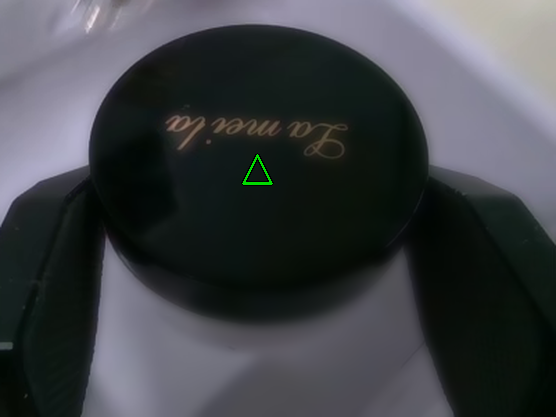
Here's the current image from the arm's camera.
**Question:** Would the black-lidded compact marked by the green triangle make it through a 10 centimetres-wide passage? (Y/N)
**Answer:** Y

